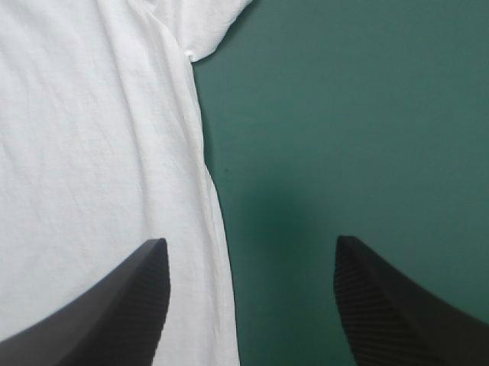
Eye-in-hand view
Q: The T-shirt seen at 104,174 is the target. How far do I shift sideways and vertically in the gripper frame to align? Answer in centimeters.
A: Left 11.6 cm and down 4.4 cm.
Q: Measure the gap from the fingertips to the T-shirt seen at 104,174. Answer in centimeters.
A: Roughly 22.1 cm.
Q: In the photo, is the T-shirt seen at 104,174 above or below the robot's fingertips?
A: Above.
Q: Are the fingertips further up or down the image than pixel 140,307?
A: Up.
